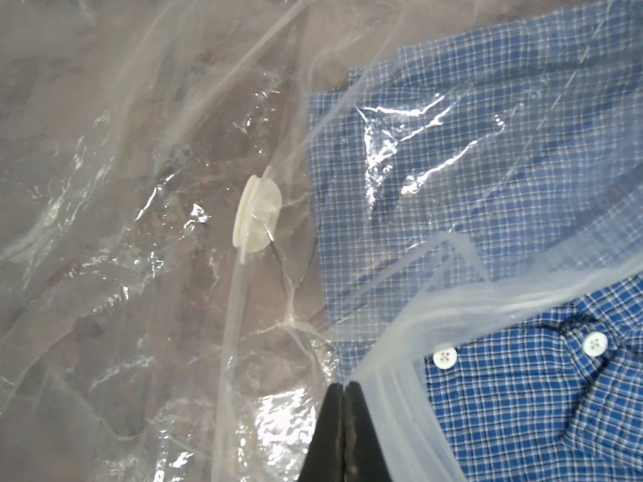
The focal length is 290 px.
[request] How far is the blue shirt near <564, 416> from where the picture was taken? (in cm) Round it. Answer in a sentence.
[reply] Measured from the camera, the blue shirt near <564, 416> is 14cm away.
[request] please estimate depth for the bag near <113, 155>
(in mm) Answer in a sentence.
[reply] The bag near <113, 155> has a depth from the camera of 216mm.
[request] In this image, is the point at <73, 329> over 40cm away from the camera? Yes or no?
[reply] No
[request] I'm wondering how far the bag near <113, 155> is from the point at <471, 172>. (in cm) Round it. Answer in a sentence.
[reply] The distance separating the point at <471, 172> and the bag near <113, 155> is roughly 24cm.
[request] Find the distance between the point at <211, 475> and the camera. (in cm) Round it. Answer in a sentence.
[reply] In this image, the depth of the point at <211, 475> is roughly 20cm.
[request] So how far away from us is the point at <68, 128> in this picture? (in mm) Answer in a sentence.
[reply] The camera sees the point at <68, 128> at a depth of 223mm.
